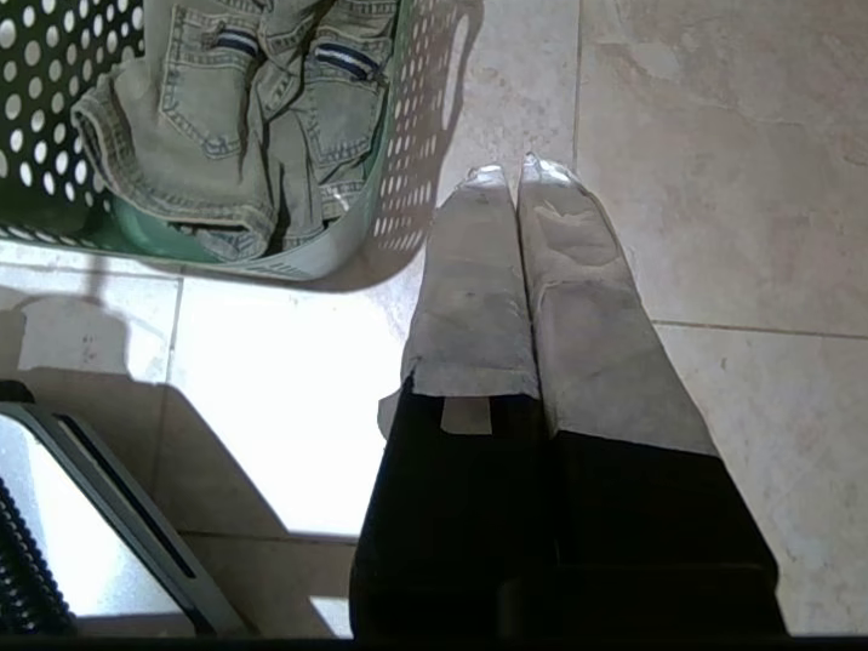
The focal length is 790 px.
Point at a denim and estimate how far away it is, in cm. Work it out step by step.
Pixel: (228, 121)
Opposite edges: (145, 48), (380, 113)
Span in the image = sqrt((380 - 145)**2 + (113 - 48)**2) = 244 px
Actual span ~ 19.8 cm
Distance = focal length * actual span / span in the image = 790 * 19.8 / 244 = 64.1 cm
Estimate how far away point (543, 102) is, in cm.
73.5
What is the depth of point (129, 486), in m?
0.464
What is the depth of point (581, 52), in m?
0.749
